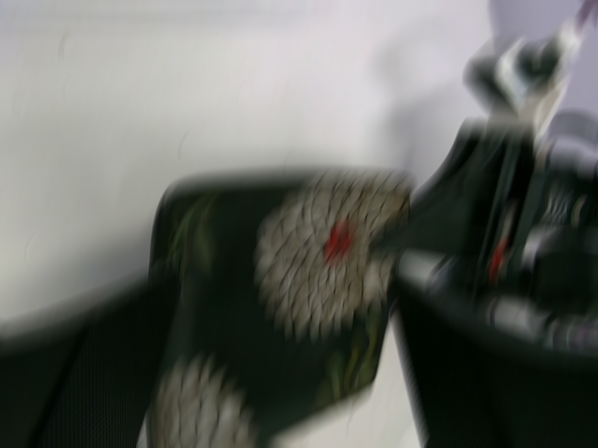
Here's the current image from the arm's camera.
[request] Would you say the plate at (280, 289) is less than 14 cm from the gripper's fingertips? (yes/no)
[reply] Yes.
